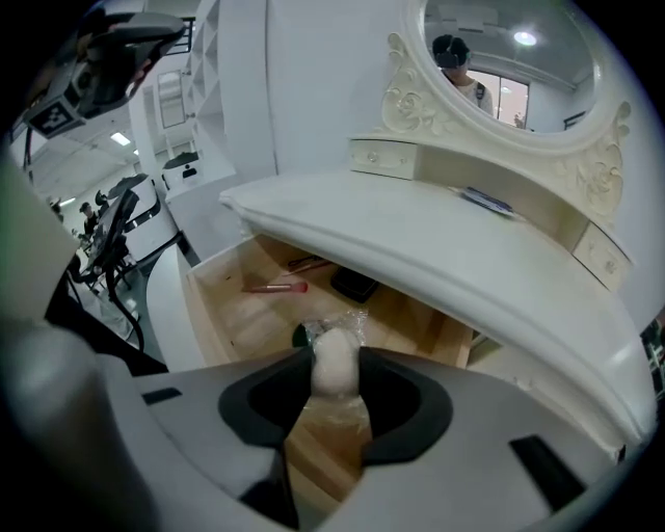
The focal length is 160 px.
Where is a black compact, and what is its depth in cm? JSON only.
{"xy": [355, 285], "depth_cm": 23.4}
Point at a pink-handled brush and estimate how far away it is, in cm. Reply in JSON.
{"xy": [275, 289], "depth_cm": 24.8}
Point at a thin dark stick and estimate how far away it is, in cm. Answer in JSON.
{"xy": [304, 262], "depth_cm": 29.5}
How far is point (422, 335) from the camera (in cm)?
18.4
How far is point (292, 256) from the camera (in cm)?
29.7
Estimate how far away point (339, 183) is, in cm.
25.3
